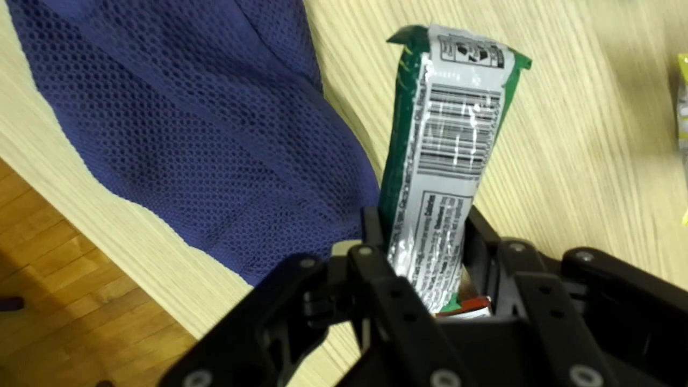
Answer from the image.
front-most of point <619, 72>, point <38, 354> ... Point <619, 72>
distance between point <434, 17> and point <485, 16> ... 0.034 metres
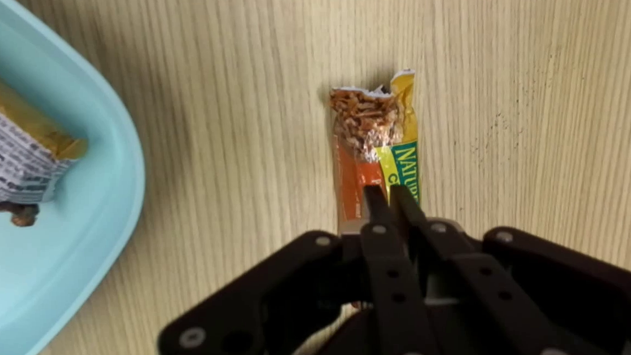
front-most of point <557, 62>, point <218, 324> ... Point <218, 324>
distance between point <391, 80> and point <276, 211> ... 0.097 metres
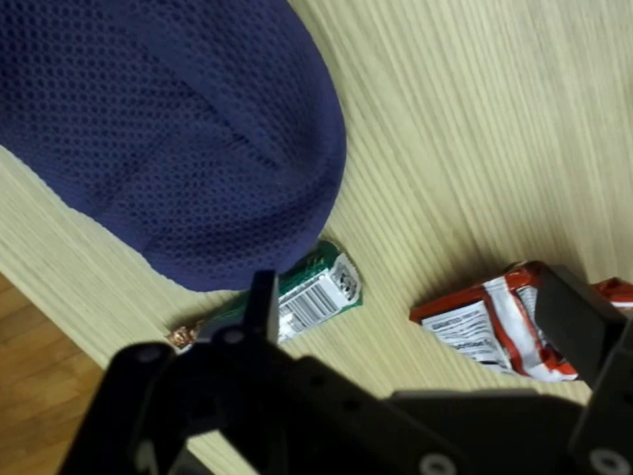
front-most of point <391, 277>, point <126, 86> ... Point <126, 86>
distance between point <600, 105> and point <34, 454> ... 1.712 metres
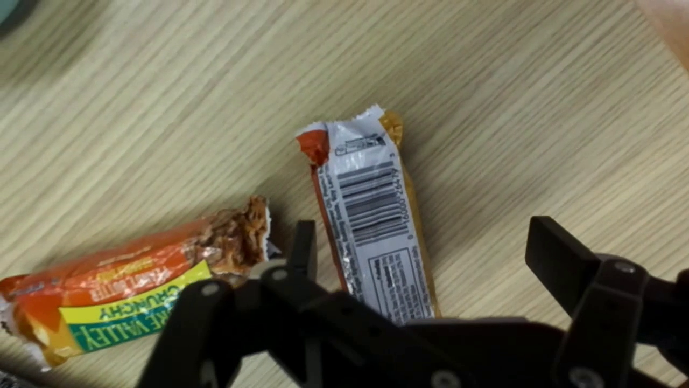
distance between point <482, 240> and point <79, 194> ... 0.194 metres
